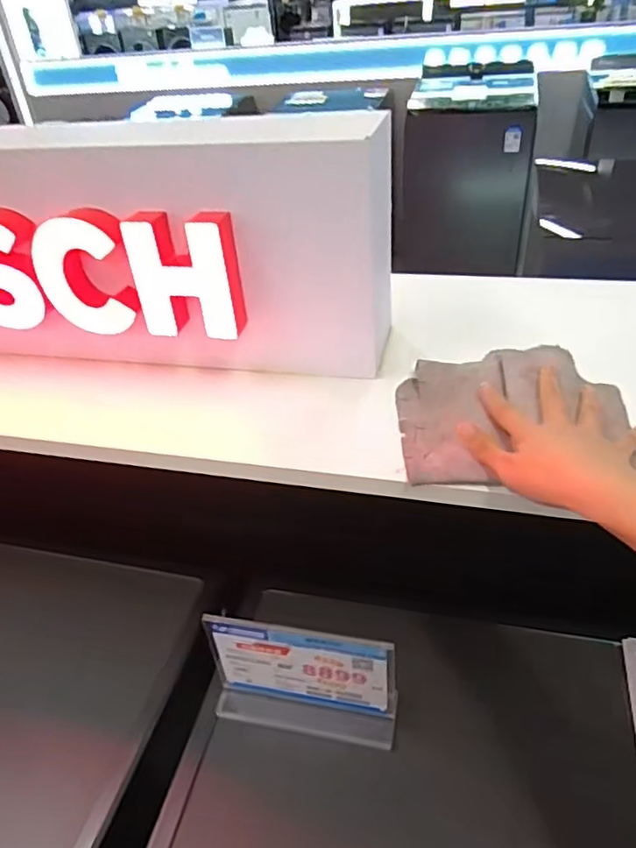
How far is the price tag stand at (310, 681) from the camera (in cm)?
47.7
